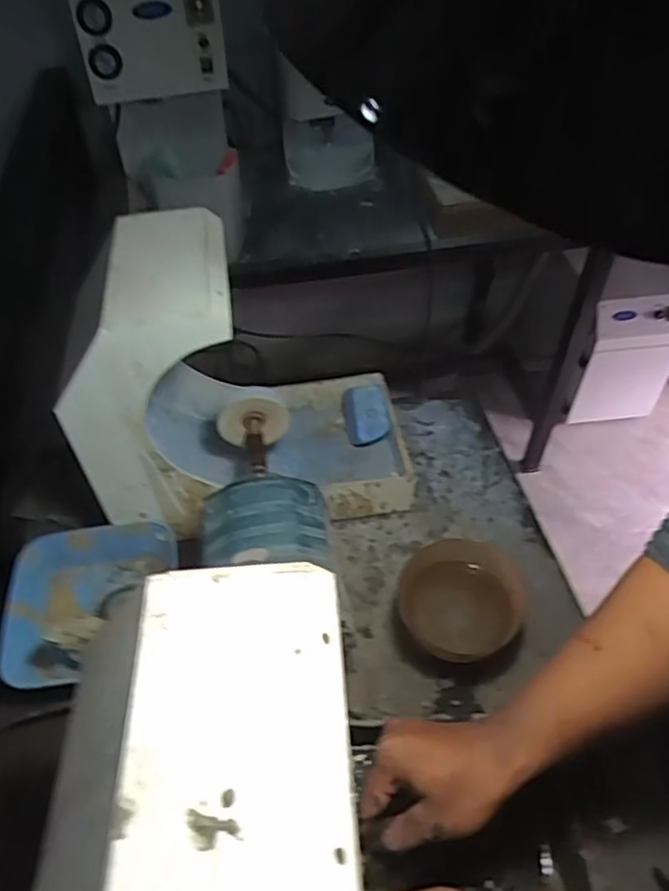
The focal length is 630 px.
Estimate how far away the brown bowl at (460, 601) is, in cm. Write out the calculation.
Edge pixels: (394, 600), (524, 600)
Physical size: about 13.7 cm
Size in the image = 524 - 394 = 130 px
Depth = focal length * physical size / size in the image = 630 * 13.7 / 130 = 66.4 cm
